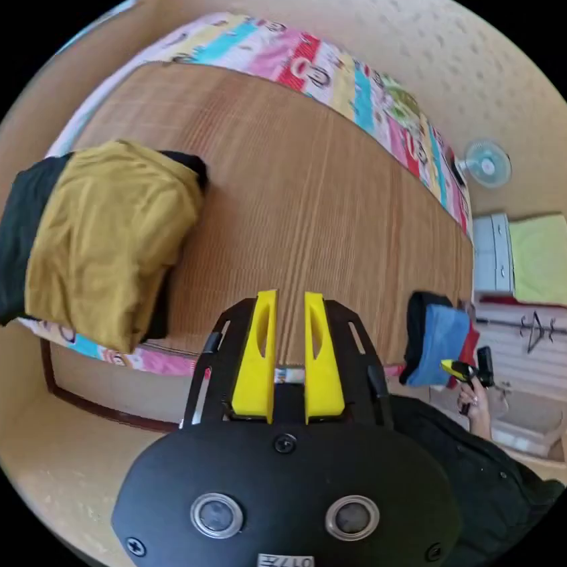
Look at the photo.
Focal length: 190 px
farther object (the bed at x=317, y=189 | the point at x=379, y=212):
point at x=379, y=212
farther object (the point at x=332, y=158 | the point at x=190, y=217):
point at x=332, y=158
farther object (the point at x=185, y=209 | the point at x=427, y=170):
point at x=427, y=170
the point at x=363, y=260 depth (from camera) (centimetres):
50.4
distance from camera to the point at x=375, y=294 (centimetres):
51.8
